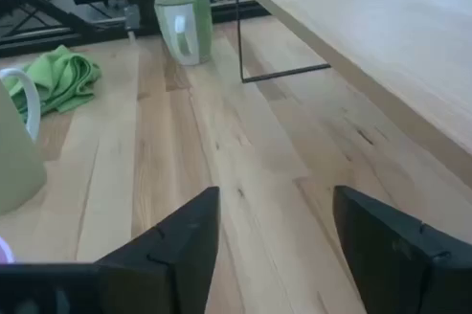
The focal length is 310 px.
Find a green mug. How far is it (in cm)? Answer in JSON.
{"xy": [183, 11], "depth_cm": 46.6}
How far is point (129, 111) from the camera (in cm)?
43.4
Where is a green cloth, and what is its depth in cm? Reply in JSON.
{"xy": [64, 74], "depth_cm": 46.7}
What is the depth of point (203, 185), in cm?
31.3
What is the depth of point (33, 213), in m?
0.30
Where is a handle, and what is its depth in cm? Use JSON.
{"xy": [33, 116], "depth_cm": 34.8}
